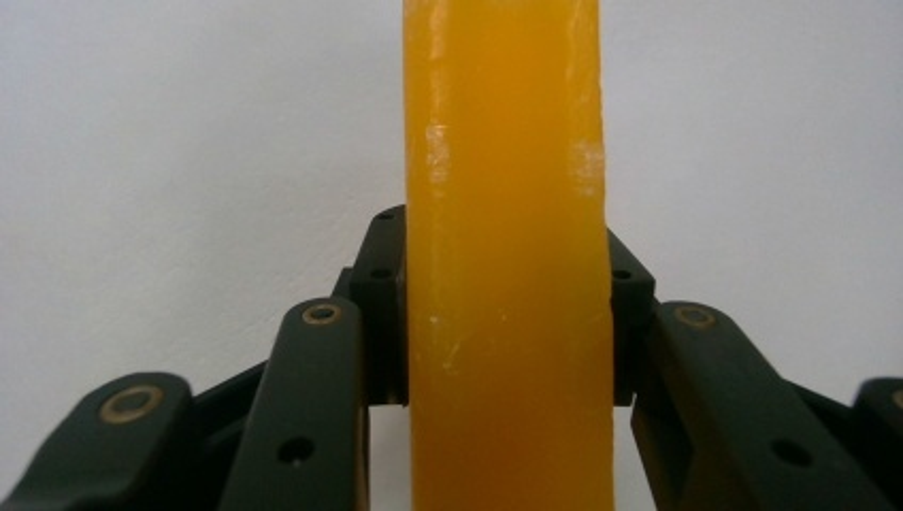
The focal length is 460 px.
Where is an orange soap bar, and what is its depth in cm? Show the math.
Location: (510, 271)
Opposite edges: (407, 256), (607, 254)
Apparent span = √((607 − 407)² + (256 − 254)²) = 200 px
Physical span ≈ 3.4 cm
Depth = focal length × physical span ÷ apparent span = 460 × 3.4 ÷ 200 = 7.8 cm
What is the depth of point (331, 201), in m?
0.160
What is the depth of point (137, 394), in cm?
6.0
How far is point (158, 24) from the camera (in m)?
0.168
